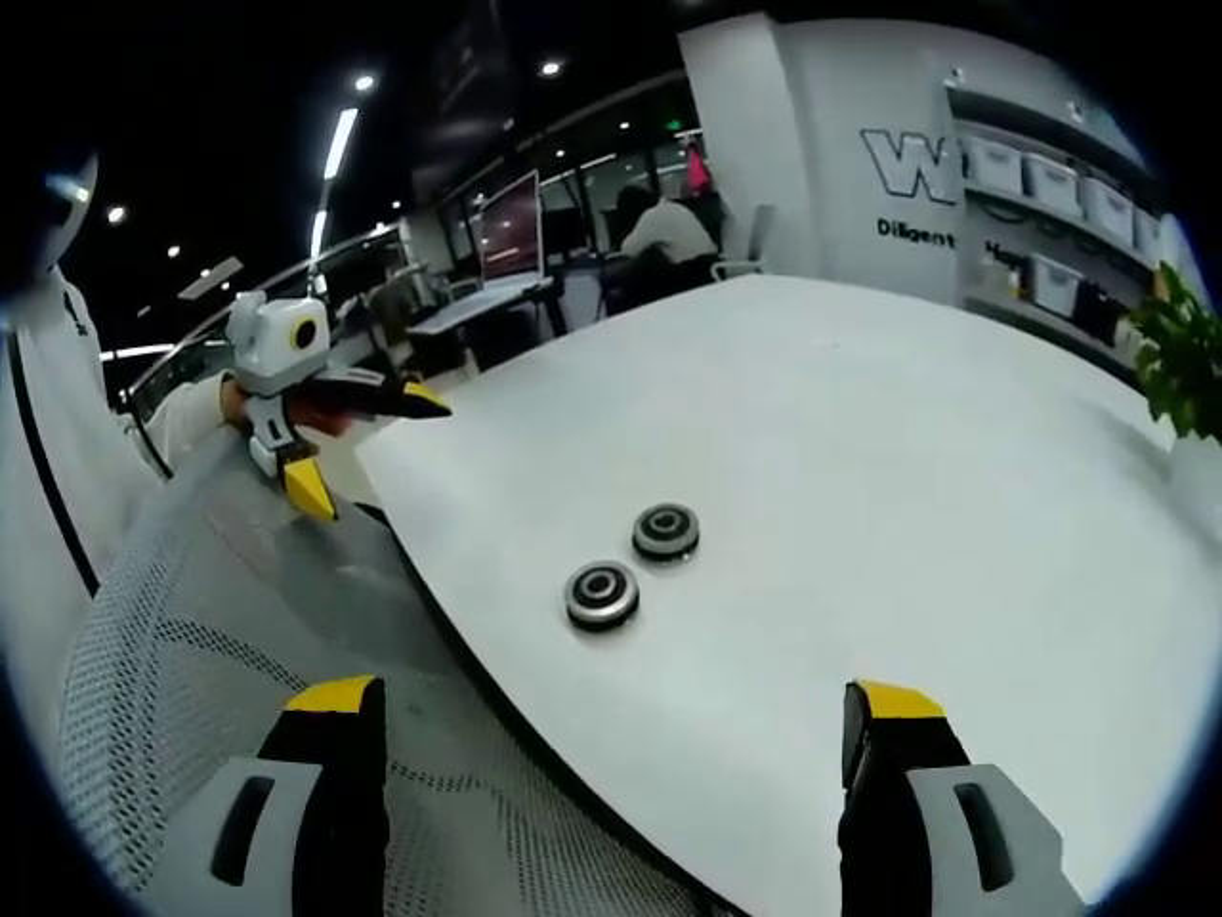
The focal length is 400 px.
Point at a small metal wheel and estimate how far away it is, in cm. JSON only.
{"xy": [600, 593], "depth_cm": 21.6}
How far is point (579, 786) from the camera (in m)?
0.16
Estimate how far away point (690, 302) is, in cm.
82.6
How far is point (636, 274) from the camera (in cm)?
200.9
